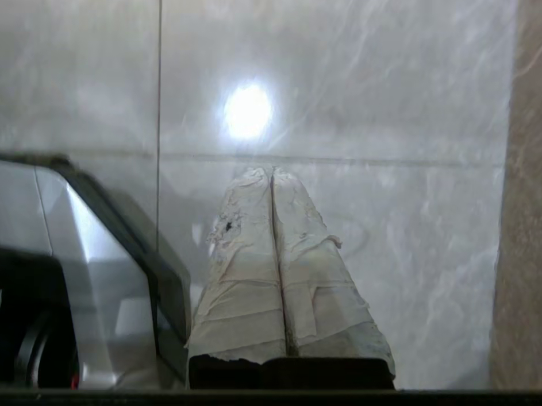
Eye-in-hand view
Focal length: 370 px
Operator: Report the depth value at pixel 517,88. (Unit: millimeters)
Robot: 621 mm
Operator: I want to know how far pixel 374,292 is from the camera. (Unit: millimeters)
Robot: 656 mm
Operator: Depth to pixel 335,187, please. (Unit: millimeters)
Robot: 633 mm
